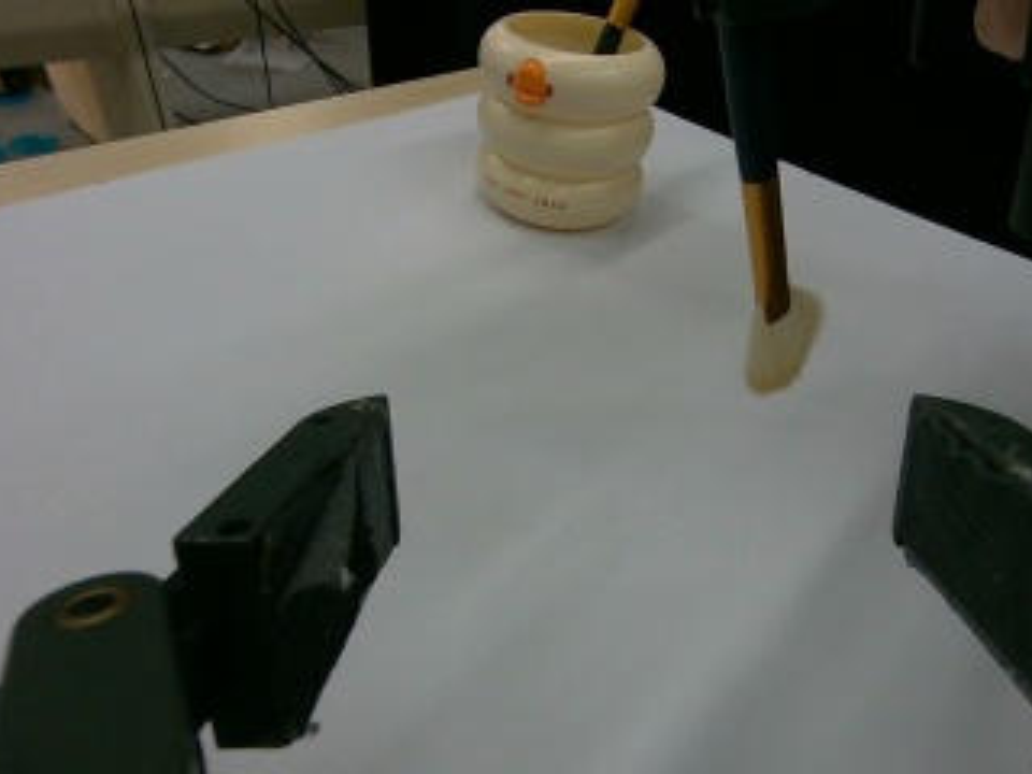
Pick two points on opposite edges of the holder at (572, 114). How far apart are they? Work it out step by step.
Real size ≈ 9.6 cm
Opposite edges: (478, 116), (649, 116)
Apparent size = 649 - 478 = 171 px
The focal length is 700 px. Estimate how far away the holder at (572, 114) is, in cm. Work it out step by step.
Depth = focal length × real size / apparent size = 700 × 9.6 / 171 = 39.3 cm
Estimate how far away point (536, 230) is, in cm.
41.5
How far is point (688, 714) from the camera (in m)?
0.212
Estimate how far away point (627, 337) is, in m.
0.350
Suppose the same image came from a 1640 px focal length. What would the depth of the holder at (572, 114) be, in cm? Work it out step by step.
Depth = focal length × real size / apparent size = 1640 × 9.6 / 171 = 92.1 cm
